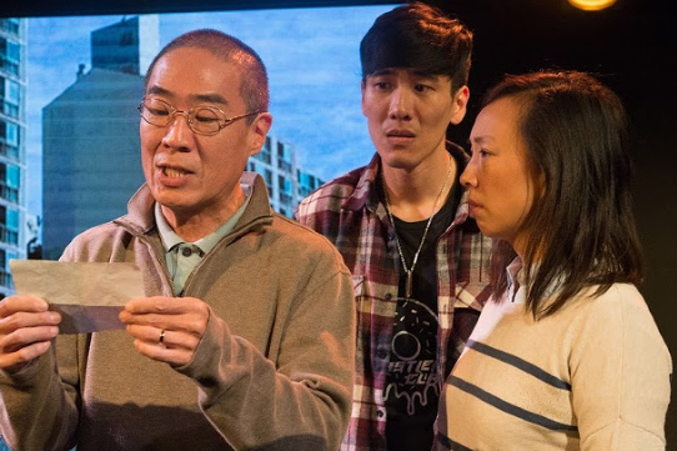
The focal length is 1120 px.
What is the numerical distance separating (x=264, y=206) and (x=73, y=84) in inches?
111

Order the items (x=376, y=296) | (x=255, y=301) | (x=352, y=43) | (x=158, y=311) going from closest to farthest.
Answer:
1. (x=158, y=311)
2. (x=255, y=301)
3. (x=376, y=296)
4. (x=352, y=43)

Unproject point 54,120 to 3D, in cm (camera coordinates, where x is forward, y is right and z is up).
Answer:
(461, -117, 43)

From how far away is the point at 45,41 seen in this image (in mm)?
4627

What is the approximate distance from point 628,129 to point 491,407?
22.3 inches

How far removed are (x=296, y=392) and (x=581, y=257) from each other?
1.73 feet

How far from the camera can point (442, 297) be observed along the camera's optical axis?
8.75 feet

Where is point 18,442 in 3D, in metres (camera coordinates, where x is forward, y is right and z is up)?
(1.77, -0.51, -0.34)

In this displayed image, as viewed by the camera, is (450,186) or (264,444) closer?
(264,444)

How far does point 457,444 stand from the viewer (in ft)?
6.27

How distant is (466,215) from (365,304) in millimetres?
325

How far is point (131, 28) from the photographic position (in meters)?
4.57

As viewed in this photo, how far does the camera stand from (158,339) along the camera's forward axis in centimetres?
153

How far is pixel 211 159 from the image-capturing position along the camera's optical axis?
1918 mm

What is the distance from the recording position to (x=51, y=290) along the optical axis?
62.6 inches

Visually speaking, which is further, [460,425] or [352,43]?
[352,43]

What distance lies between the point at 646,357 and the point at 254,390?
61 cm

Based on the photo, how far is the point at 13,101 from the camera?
467 cm

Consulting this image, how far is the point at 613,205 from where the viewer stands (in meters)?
1.91

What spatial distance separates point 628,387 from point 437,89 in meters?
1.31

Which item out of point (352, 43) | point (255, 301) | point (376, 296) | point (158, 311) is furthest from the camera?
point (352, 43)

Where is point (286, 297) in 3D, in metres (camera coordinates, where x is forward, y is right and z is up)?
(1.87, -0.09, -0.12)

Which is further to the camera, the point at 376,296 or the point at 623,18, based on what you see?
the point at 623,18
